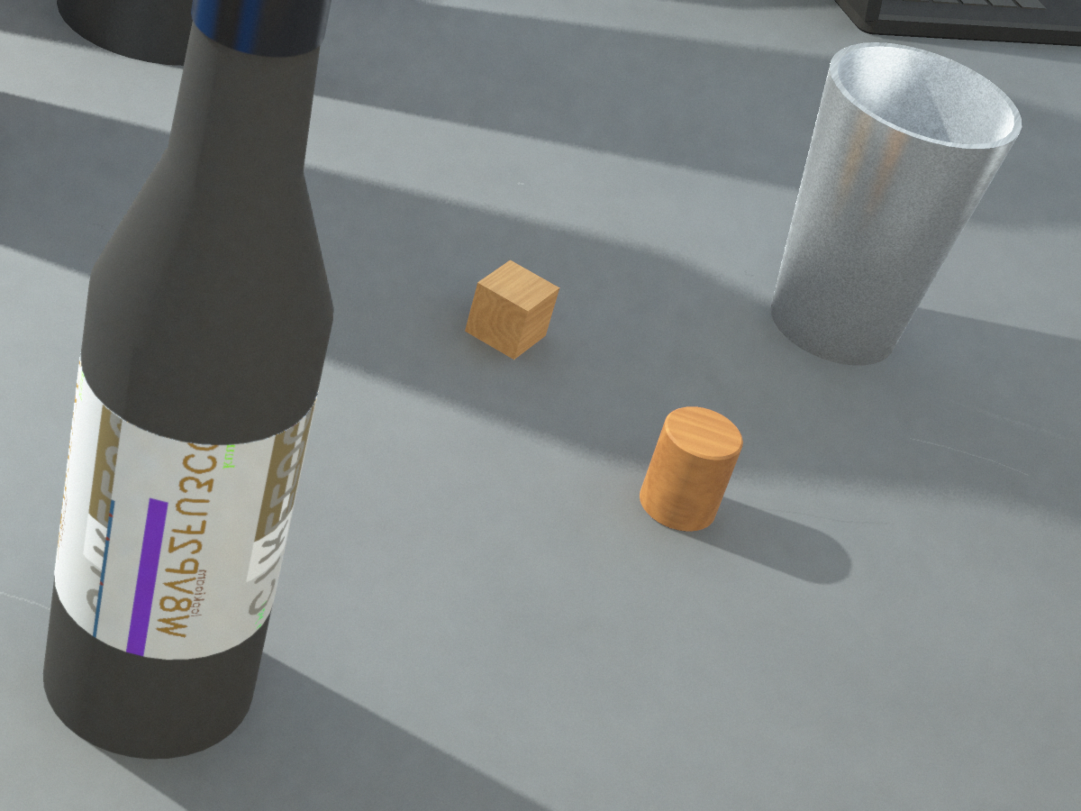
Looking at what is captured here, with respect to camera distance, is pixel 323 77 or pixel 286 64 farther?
pixel 323 77

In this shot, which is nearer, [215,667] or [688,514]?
[215,667]

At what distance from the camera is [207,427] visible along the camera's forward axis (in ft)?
1.556

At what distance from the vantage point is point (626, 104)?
907 mm

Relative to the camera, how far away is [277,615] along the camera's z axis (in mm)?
601

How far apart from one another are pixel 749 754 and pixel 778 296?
0.241 meters

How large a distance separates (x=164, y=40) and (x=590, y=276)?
210 millimetres

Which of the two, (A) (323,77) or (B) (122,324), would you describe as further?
(A) (323,77)

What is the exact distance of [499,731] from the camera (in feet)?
1.919

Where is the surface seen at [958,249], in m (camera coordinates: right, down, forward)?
(0.185, -0.069, 0.875)

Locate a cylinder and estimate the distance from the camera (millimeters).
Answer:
(690, 469), 660 millimeters

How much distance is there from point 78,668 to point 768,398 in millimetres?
313

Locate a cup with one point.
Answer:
(885,195)

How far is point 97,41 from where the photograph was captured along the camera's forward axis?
0.836 meters

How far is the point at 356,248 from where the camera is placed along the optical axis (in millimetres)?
765

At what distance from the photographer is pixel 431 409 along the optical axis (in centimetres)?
69.7

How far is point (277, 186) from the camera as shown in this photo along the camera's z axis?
17.86 inches

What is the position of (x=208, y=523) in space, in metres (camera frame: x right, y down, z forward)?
(-0.083, 0.030, 0.494)

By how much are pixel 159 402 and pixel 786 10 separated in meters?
0.635
